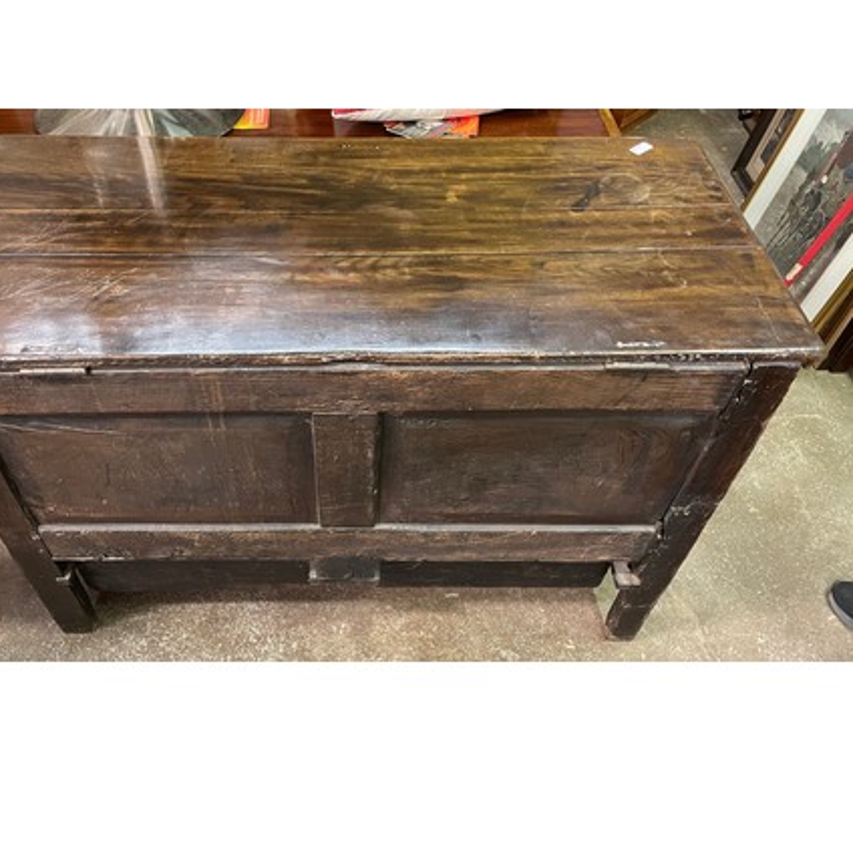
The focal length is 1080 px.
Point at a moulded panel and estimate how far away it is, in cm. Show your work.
Position in the image: (159, 467)
Endpoints: (3, 463), (312, 471)
Size in pixels = sqrt((312 - 3)^2 + (471 - 463)^2) = 309 px
True size ≈ 41.9 cm
Distance from the camera = focal length * true size / size in pixels = 1080 * 41.9 / 309 = 146.4 cm
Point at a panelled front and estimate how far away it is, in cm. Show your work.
Position in the image: (353, 459)
Endpoints: (3, 459), (697, 453)
Size in pixels = sqrt((697 - 3)^2 + (459 - 453)^2) = 694 px
True size ≈ 92.7 cm
Distance from the camera = focal length * true size / size in pixels = 1080 * 92.7 / 694 = 144.3 cm
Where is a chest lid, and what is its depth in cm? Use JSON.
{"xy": [343, 256], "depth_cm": 141.6}
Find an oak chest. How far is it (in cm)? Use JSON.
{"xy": [351, 363], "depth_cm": 131.6}
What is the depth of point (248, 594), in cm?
185.1
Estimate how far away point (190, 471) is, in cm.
147.4
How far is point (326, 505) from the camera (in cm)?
151.3
